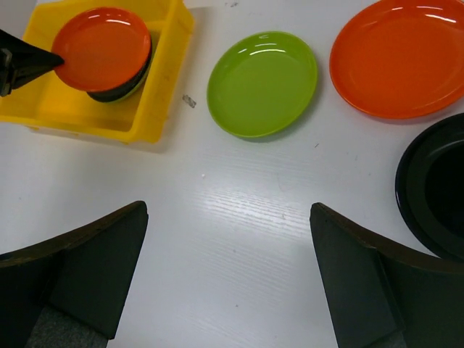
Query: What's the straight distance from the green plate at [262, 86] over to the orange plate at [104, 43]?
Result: That's roughly 27 centimeters.
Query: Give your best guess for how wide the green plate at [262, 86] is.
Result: I'd estimate 15 centimeters.
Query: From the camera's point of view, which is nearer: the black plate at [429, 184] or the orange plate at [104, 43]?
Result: That's the black plate.
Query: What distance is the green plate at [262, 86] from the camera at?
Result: Approximately 38 centimeters.
